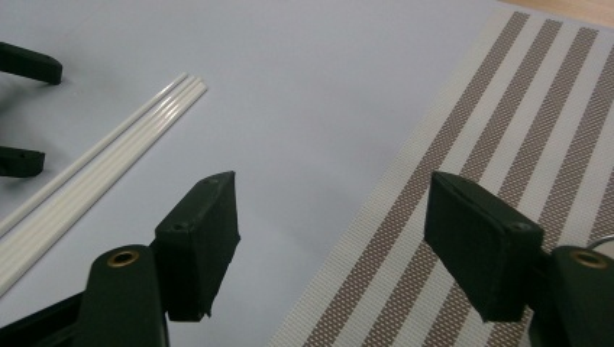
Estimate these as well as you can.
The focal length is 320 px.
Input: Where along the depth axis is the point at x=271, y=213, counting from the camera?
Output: 7.4 inches
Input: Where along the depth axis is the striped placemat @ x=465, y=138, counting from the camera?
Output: 7.7 inches
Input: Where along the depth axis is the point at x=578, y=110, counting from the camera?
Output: 7.7 inches
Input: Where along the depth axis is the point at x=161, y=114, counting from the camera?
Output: 9.3 inches
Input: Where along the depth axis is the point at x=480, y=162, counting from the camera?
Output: 7.3 inches
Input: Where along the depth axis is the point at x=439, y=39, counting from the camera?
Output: 9.5 inches
